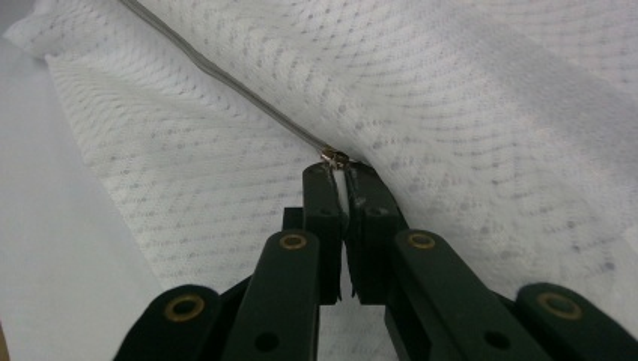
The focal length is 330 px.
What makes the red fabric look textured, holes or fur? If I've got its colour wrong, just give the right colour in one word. White
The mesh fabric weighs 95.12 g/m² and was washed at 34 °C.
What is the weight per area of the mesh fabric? The mesh fabric weighs 95.12 g/m².
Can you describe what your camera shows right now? Your dark gripper's two fingers are closed around a small metal piece at the end of a grey line running along a white mesh fabric. The fabric is draped and creased across most of the view, with a plain pale surface showing at the left.
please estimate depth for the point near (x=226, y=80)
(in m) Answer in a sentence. Along the camera's viewing axis, the point near (x=226, y=80) is 0.136 metres out.
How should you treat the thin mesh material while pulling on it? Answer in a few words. Pull gently to avoid tearing it.
